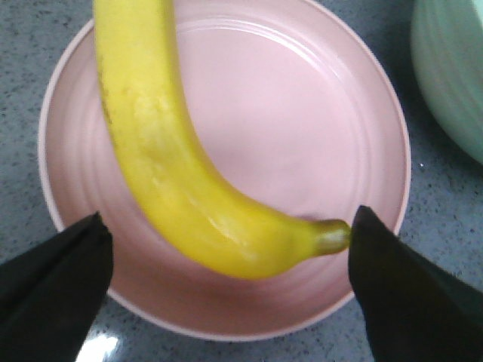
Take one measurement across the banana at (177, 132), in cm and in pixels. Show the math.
True size ≈ 13.9 cm
Edges: (95, 28), (286, 270)
Apparent size = √((286 − 95)² + (270 − 28)²) = 308 px
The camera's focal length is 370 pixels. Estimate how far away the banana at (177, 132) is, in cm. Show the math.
Distance from the camera = focal length × true size / apparent size = 370 × 13.9 / 308 = 16.7 cm
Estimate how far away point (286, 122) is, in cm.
22.3
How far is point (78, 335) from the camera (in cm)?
8.8
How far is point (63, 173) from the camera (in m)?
0.172
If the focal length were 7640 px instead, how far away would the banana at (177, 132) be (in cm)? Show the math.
Distance from the camera = focal length × true size / apparent size = 7640 × 13.9 / 308 = 344.8 cm
